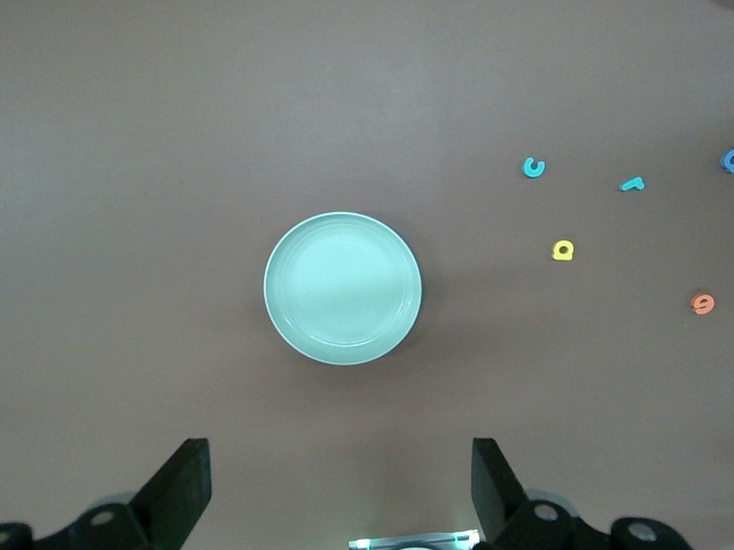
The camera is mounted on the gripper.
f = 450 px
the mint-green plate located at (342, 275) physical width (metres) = 0.198
